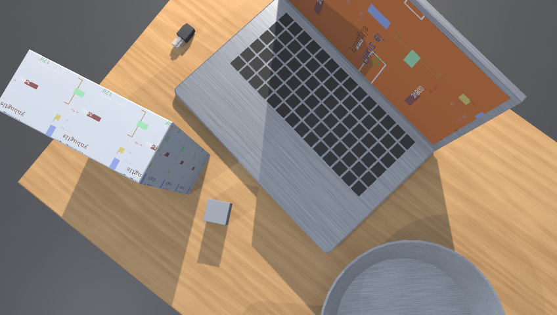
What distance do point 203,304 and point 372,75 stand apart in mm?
390

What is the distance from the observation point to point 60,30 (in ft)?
5.177

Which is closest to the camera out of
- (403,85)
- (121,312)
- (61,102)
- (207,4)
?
(61,102)

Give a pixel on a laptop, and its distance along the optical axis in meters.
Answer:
(343, 102), 0.646 meters

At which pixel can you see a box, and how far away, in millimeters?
(102,125), 423 millimeters

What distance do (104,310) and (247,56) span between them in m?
1.143

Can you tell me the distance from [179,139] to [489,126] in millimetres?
445

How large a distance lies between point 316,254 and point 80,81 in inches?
14.80

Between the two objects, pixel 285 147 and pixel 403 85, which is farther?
pixel 285 147

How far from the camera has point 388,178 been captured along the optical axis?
24.91 inches

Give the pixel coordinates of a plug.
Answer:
[183, 35]

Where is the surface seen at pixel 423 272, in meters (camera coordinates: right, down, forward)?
(0.199, 0.158, 0.624)

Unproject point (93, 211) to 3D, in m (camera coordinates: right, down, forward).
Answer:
(-0.261, 0.076, 0.642)

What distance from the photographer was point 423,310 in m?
0.618

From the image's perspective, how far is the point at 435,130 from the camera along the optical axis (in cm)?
60.0

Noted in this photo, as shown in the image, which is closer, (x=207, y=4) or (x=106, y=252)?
(x=106, y=252)

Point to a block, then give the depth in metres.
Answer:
[217, 212], 0.611 metres

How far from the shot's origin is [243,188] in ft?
2.116

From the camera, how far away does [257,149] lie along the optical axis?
2.097 feet

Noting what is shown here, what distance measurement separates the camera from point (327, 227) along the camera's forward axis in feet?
2.050

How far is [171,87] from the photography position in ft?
2.179
